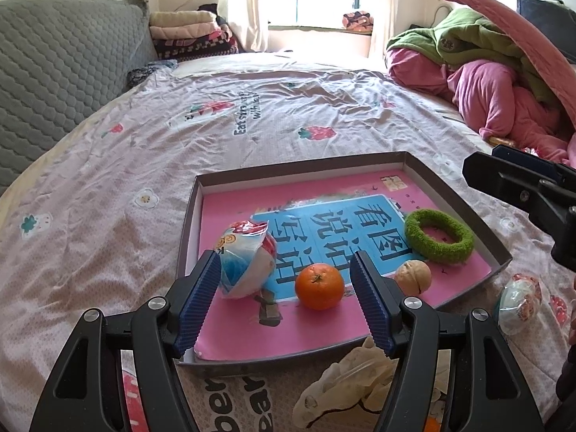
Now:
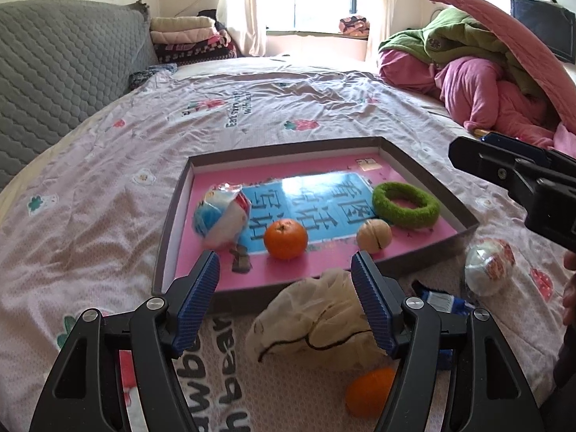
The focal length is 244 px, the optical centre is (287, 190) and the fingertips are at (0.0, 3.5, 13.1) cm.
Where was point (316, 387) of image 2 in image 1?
out of view
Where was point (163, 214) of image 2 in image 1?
[172, 246]
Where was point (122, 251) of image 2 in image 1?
[127, 291]
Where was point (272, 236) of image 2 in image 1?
[307, 287]
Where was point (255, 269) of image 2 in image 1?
[286, 320]
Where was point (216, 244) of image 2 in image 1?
[241, 296]
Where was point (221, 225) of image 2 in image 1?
[247, 277]
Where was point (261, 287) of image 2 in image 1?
[298, 347]
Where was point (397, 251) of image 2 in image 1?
[437, 296]
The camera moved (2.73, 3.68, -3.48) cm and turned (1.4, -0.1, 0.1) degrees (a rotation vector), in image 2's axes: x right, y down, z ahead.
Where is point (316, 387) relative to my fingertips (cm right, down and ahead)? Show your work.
Match in image 1: out of view, so can't triangulate
Depth by eye ≈ 12.4 cm
Right of the camera ≈ 1.9 cm
Down from the camera ≈ 13.2 cm
Offset = (right, down, depth) − fingertips = (1.9, 13.2, 12.4) − (0.0, 3.5, 13.1) = (1.9, 9.7, -0.7) cm
If I closed now, would that point be between the fingertips? no
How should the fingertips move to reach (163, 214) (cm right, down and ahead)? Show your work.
Match in image 1: (172, 246)
Lens distortion: too large to triangulate
Depth by eye ≈ 26.6 cm
Right of the camera ≈ -15.0 cm
Down from the camera ≈ 2.8 cm
Offset = (right, down, depth) − fingertips = (-15.0, 2.8, 26.6) − (0.0, 3.5, 13.1) = (-15.0, -0.7, 13.5) cm
If I closed now, would that point be between the fingertips? no
